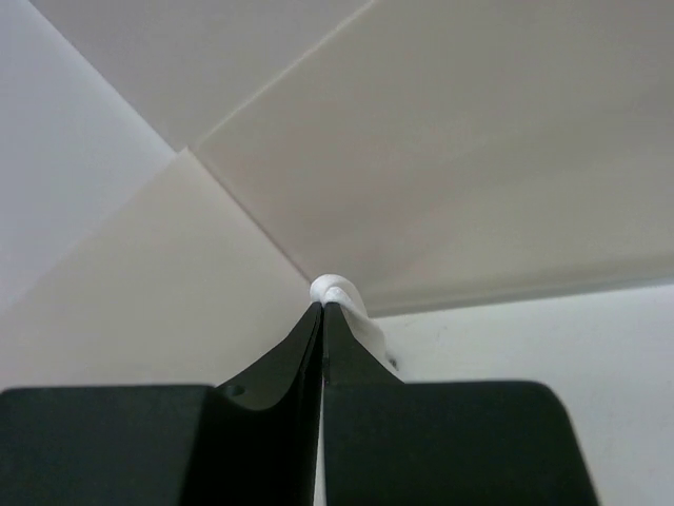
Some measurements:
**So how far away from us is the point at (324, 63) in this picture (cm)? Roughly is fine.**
59

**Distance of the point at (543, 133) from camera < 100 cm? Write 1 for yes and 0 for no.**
1

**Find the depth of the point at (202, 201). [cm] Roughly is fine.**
90

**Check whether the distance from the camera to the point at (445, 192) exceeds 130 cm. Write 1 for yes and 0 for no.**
0

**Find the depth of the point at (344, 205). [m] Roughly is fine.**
0.80

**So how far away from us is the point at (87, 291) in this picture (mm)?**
719

